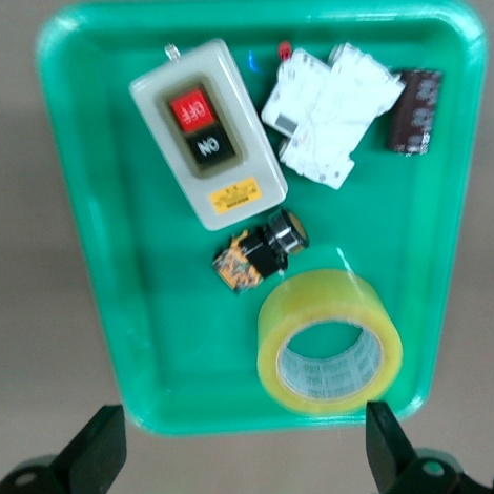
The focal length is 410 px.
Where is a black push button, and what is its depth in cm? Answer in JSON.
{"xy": [210, 146], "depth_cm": 23.2}
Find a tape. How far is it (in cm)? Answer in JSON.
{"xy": [336, 384], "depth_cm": 34.0}
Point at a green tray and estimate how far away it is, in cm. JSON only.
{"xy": [180, 331], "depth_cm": 34.8}
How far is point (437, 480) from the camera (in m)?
0.098
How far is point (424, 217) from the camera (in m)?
0.307
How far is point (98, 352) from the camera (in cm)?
35.4
